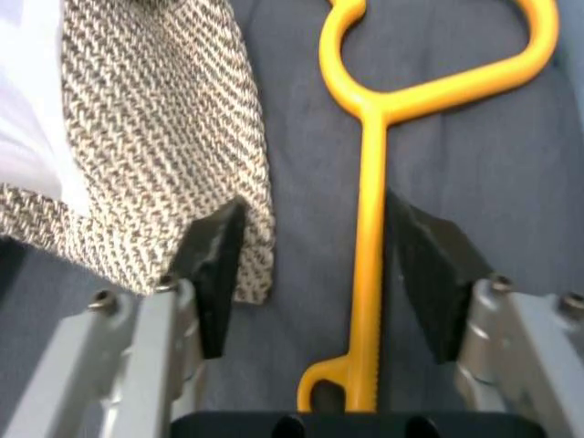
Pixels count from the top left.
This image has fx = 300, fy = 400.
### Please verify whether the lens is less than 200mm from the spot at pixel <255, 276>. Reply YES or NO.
YES

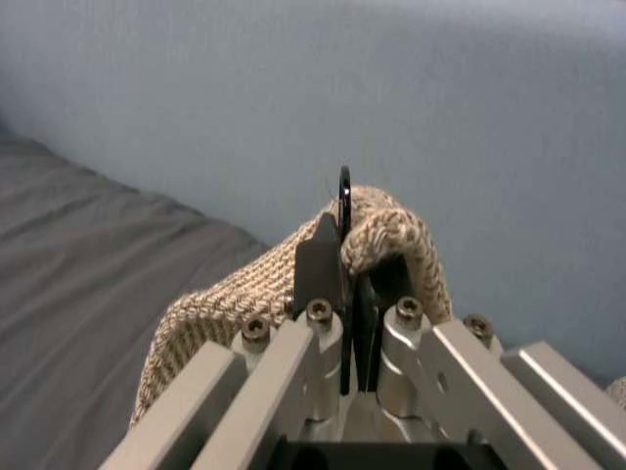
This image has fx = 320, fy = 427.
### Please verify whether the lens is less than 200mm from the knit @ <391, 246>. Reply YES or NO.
YES

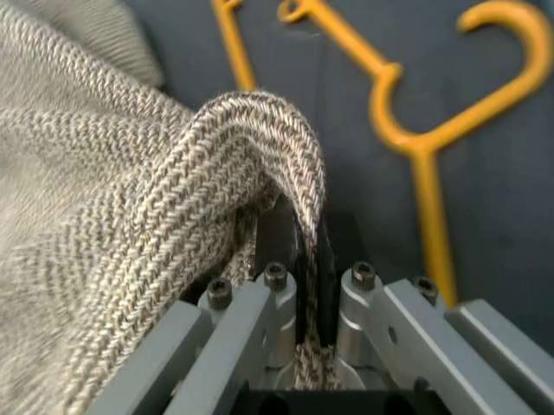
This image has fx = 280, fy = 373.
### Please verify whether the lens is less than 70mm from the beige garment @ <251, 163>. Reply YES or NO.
NO

